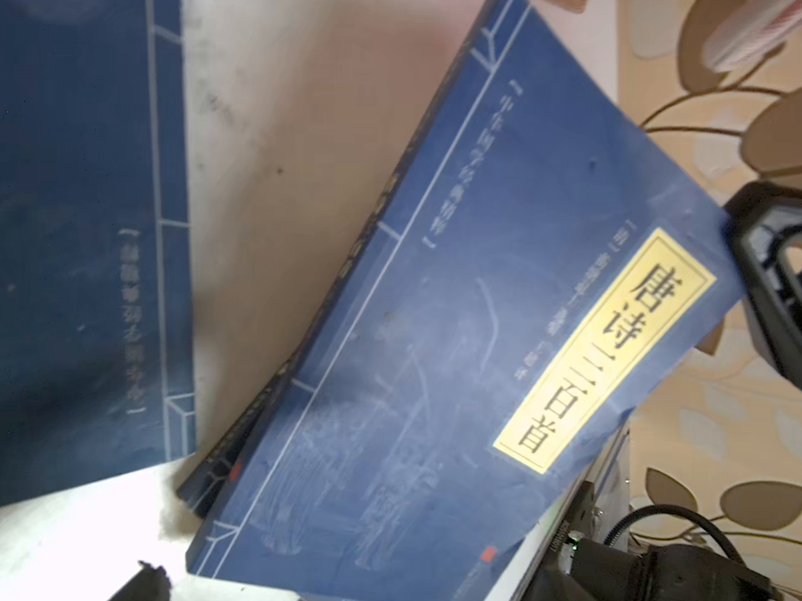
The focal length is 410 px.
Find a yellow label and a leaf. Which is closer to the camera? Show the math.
Yellow label: at (662, 282), depth ~ 15.9 cm
Leaf: at (761, 504), depth ~ 55.7 cm
Depths: 15.9 < 55.7
Closer to the camera: yellow label
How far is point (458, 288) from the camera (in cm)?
14.5
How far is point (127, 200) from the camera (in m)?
0.113
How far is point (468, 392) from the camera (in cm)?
15.9
